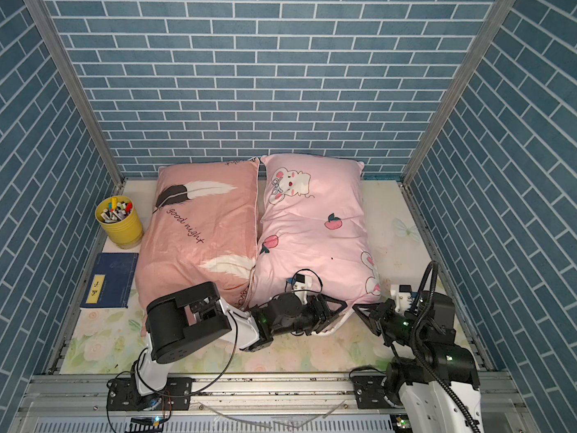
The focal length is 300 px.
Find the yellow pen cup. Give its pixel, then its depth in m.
(117, 214), 0.945 m
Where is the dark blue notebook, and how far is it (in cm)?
(108, 285), 92.9 cm
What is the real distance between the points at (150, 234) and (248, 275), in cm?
34.9
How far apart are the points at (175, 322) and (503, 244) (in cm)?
84.7
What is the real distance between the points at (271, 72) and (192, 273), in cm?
65.3
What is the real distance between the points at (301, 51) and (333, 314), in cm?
73.0
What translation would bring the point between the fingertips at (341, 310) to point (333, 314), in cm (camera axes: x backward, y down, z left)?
6.1, -1.3, 3.8
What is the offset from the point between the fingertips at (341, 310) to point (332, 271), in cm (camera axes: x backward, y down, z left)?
-5.1, -9.3, 1.1
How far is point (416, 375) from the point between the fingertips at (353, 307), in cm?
18.6
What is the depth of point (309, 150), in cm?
117.2
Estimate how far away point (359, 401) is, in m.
0.740
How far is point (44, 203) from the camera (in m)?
0.822
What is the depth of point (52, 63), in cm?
86.9
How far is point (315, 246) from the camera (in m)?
0.879
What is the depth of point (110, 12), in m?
0.805
